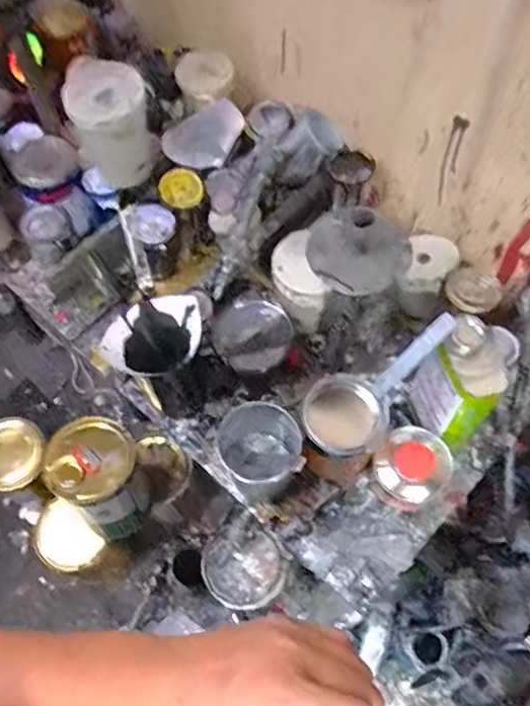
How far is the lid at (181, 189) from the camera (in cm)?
90.9
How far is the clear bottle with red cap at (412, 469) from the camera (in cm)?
78.8
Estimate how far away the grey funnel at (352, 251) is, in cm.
61.2
